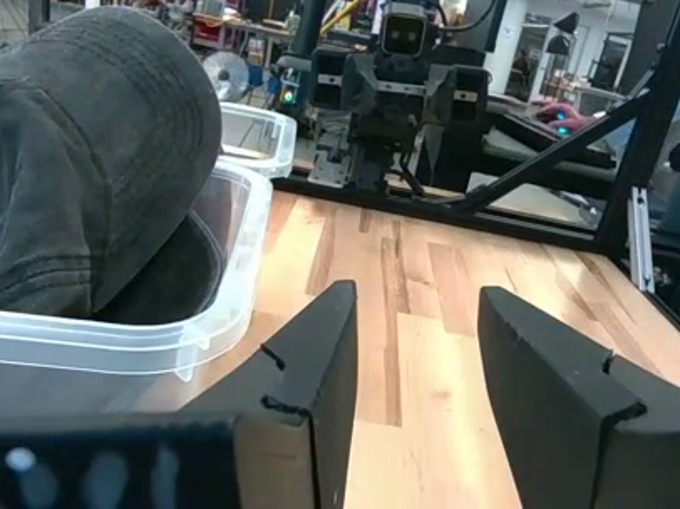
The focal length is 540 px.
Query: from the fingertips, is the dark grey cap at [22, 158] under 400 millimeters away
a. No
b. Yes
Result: b. Yes
